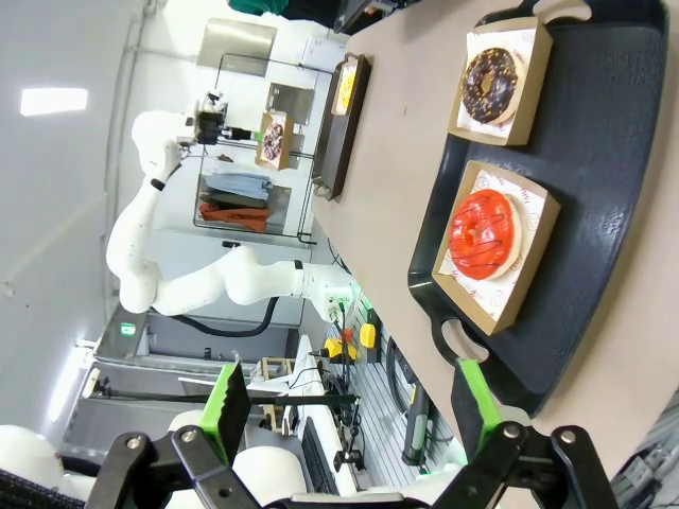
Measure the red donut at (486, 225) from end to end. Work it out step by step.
Actual size ≈ 8.8 cm
Opposite edges: (481, 279), (490, 190)
Size in the image = sqrt((490 - 481)^2 + (279 - 190)^2) = 89 px
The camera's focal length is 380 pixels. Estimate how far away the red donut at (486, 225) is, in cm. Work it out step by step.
Distance = focal length * actual size / size in the image = 380 * 8.8 / 89 = 37.6 cm
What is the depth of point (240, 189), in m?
4.311
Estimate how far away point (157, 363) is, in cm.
415.9
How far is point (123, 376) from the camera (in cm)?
349.7
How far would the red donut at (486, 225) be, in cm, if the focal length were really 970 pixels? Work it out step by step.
Distance = focal length * actual size / size in the image = 970 * 8.8 / 89 = 95.9 cm
